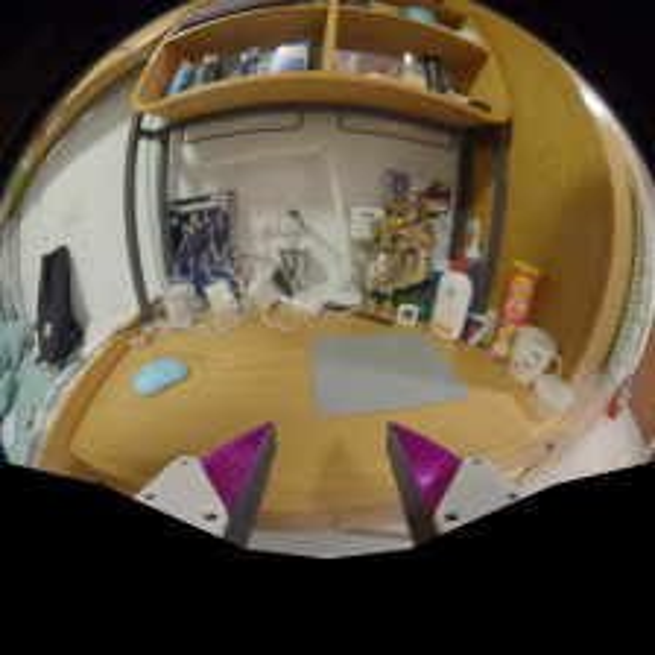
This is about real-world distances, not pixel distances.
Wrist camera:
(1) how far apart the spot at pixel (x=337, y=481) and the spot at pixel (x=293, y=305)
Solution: 439 mm.
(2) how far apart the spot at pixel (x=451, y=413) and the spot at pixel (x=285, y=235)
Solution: 604 mm.
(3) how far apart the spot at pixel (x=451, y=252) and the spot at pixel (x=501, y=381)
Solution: 439 mm.
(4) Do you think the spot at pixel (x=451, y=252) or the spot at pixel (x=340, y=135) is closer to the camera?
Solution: The spot at pixel (x=340, y=135).
